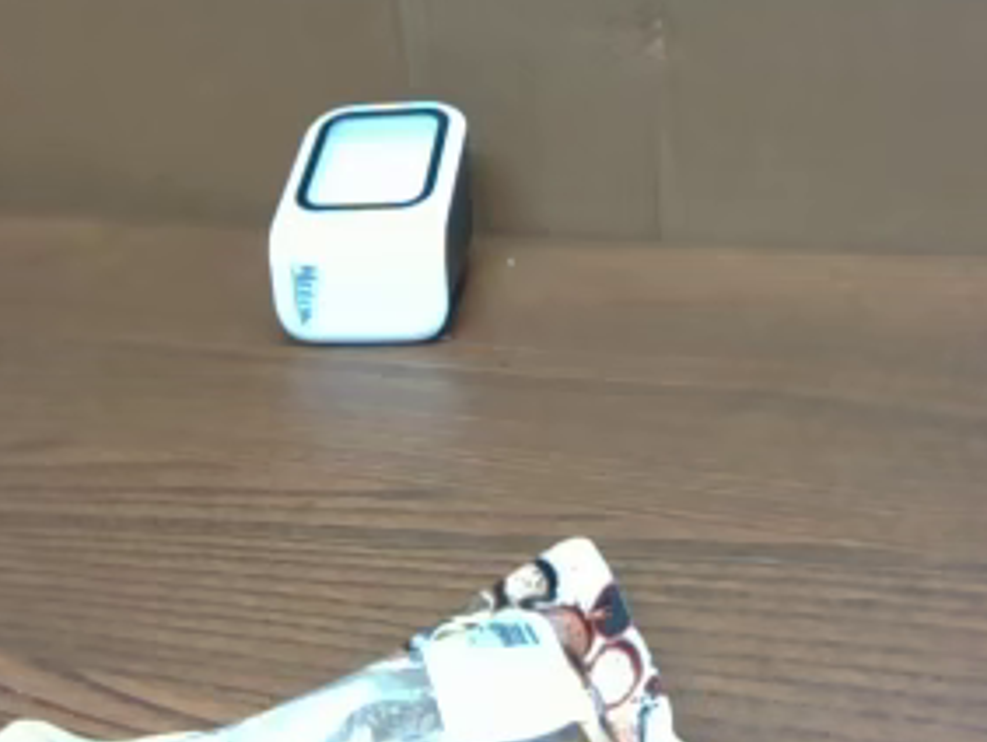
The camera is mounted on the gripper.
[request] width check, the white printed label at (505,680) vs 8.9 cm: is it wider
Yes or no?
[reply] No
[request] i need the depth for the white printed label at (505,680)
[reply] 30.9 cm
